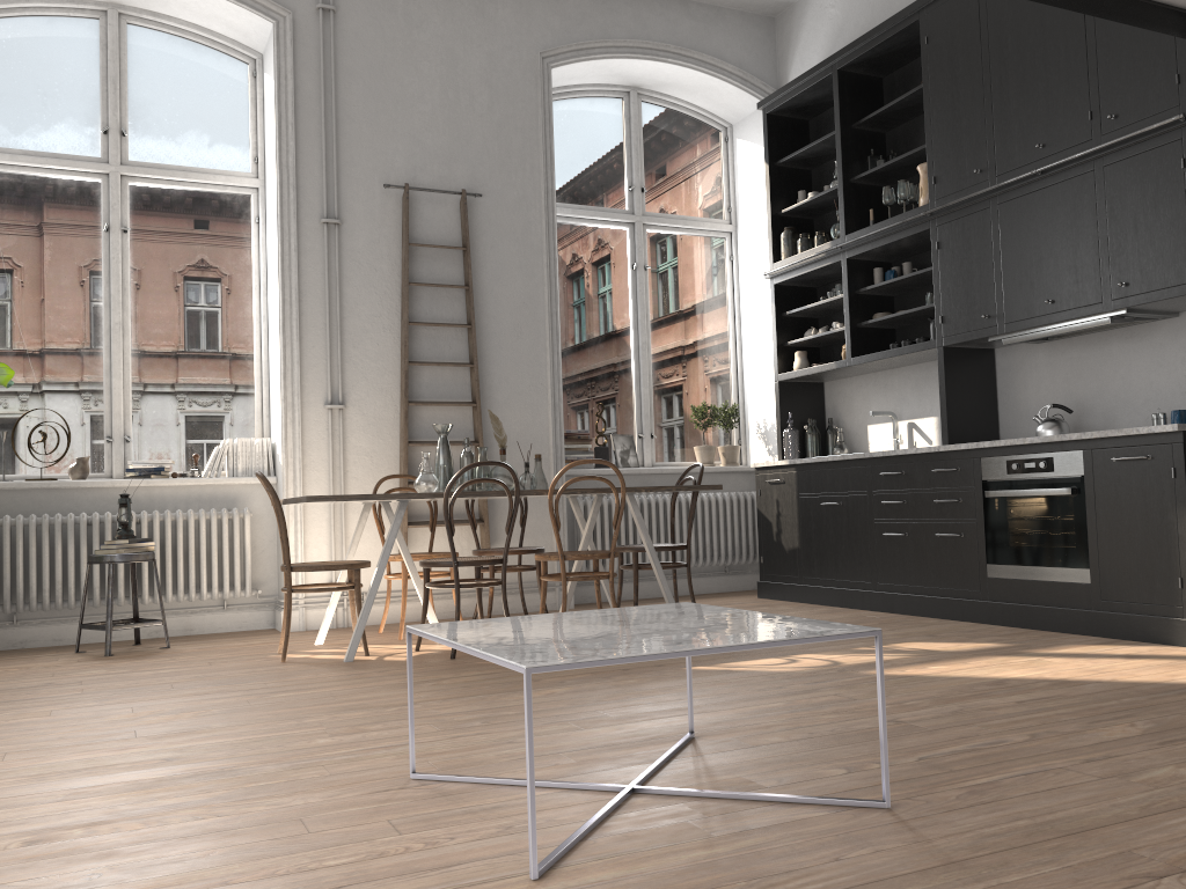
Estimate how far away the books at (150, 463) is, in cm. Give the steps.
Edge pixels: (126, 463), (174, 462)
Real span ≈ 28.9 cm
Apparent span = √((174 − 126)² + (463 − 462)²) = 48 px
Focal length ≈ 1030 px
Depth = focal length × real span ÷ apparent span = 1030 × 28.9 ÷ 48 = 620.1 cm
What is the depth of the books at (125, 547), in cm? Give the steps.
Edge pixels: (94, 550), (155, 549)
Real span ≈ 33.1 cm
Apparent span = √((155 − 94)² + (550 − 549)²) = 61 px
Depth = focal length × real span ÷ apparent span = 1030 × 33.1 ÷ 61 = 558.9 cm
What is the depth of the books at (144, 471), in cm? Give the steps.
Edge pixels: (125, 472), (168, 470)
Real span ≈ 25.9 cm
Apparent span = √((168 − 125)² + (472 − 470)²) = 43 px
Depth = focal length × real span ÷ apparent span = 1030 × 25.9 ÷ 43 = 620.4 cm
